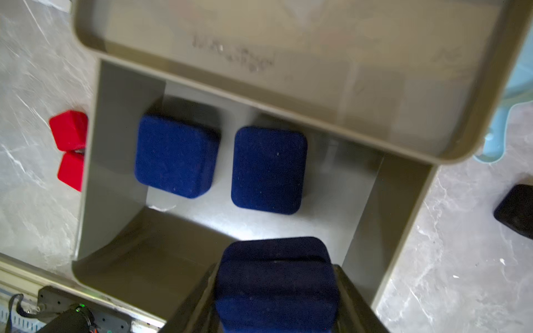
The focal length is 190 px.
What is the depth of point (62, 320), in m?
0.343
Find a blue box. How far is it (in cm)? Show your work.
Position in the image: (176, 147)
Opposite edges: (166, 191), (183, 122)
Size in the image = sqrt((183 - 166)^2 + (191 - 122)^2) = 71 px
Physical size: about 5.2 cm
Distance = focal length * physical size / size in the image = 190 * 5.2 / 71 = 13.9 cm
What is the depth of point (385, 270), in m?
0.109
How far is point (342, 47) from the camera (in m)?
0.089
